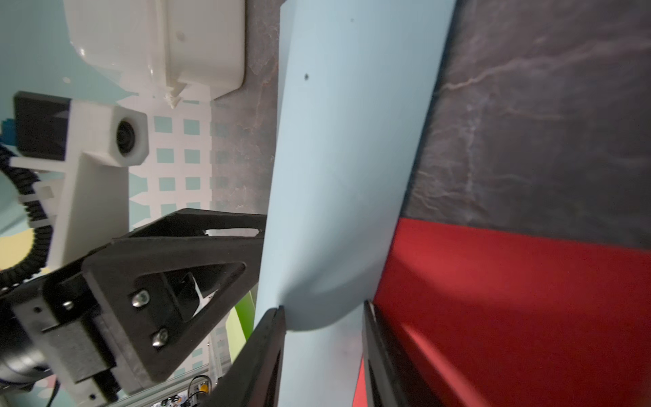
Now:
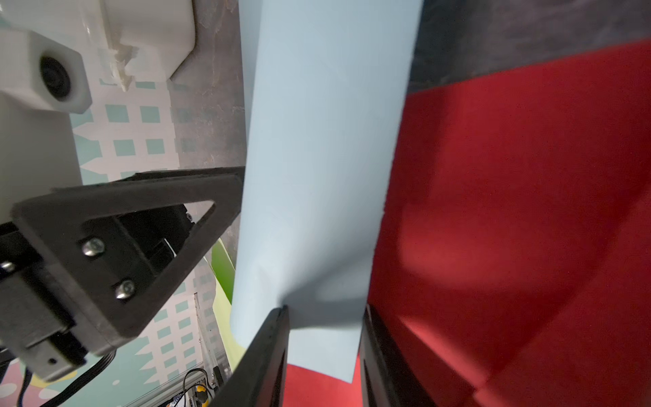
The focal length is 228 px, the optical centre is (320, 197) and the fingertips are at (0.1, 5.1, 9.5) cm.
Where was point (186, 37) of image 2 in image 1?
[235, 76]
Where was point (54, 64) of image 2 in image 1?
[126, 126]
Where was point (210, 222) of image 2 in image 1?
[239, 281]
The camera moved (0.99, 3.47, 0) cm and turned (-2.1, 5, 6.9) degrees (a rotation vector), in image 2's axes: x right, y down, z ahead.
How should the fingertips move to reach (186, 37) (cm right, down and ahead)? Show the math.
Match in image 1: (235, 76)
Lens distortion: small
Corrected for the turn = (235, 76) rotated by (2.1, -5, -6.9) degrees = (194, 73)
Parallax in y = 73 - 37 = 36 px
Pixels from centre = 73 - 197 = -124 px
Depth = (focal length * move down - pixels from centre * move ahead) / parallax = (228 * 3.47 - (-124) * 0) / 36 = (791.16 - 0) / 36 = 791.16 / 36 = 22.0 cm
Right of the camera ≈ -12.9 cm
Down from the camera ≈ -14.4 cm
From the fingertips = (right, down, depth) - fingertips = (-12.9, -14.4, 22.0) - (0.1, 5.1, 9.5) = (-13.0, -19.5, 12.5) cm
If I closed now, would that point be between the fingertips? no
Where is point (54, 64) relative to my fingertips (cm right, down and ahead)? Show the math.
Match in image 1: (126, 126)
Lens distortion: small
Corrected for the turn = (126, 126) rotated by (2.1, -5, -6.9) degrees = (78, 138)
Parallax in y = 138 - 64 = 74 px
Pixels from centre = 138 - 197 = -59 px
Depth = (focal length * move down - pixels from centre * move ahead) / parallax = (228 * 3.47 - (-59) * 0) / 74 = (791.16 - 0) / 74 = 791.16 / 74 = 10.7 cm
Right of the camera ≈ -12.6 cm
Down from the camera ≈ -5.8 cm
From the fingertips = (right, down, depth) - fingertips = (-12.6, -5.8, 10.7) - (0.1, 5.1, 9.5) = (-12.7, -10.9, 1.2) cm
If I closed now, would that point be between the fingertips? no
